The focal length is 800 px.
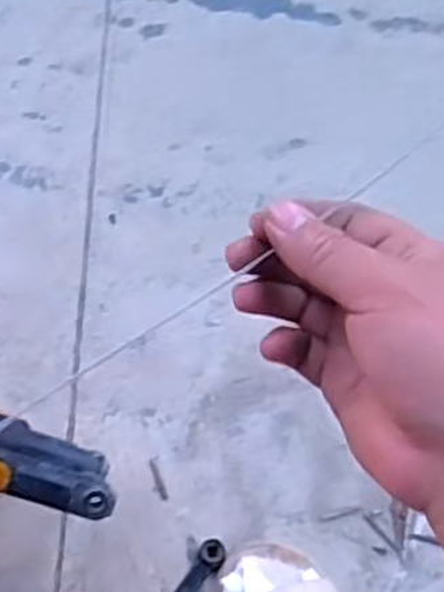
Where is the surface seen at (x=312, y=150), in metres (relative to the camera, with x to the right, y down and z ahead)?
(0.132, -0.215, 1.212)

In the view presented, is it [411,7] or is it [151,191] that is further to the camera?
[411,7]

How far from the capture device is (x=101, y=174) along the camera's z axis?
1.164 metres

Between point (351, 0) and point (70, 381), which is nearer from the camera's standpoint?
point (70, 381)

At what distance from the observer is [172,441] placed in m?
0.947

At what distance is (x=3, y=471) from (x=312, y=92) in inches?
33.81

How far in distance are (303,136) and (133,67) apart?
300 mm

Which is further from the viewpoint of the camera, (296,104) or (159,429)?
(296,104)

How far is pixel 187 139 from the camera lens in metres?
1.207

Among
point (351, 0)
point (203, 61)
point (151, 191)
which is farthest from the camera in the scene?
point (351, 0)

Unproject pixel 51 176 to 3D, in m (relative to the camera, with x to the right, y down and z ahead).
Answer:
(-0.248, -0.173, 1.153)

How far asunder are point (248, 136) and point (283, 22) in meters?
0.292

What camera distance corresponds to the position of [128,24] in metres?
1.354

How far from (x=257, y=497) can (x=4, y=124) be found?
2.215 feet

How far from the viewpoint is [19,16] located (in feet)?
4.397

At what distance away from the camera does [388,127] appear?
128.8 centimetres

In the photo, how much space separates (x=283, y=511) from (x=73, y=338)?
0.334 meters

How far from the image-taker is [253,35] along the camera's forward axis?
4.442 ft

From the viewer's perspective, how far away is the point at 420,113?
1.314m

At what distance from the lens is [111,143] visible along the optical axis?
119.6cm

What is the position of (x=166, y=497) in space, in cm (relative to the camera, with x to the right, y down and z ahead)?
(-6.4, 23.1, 91.1)

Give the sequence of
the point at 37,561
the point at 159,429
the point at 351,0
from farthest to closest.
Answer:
the point at 351,0 → the point at 159,429 → the point at 37,561

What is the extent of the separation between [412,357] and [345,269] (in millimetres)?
42
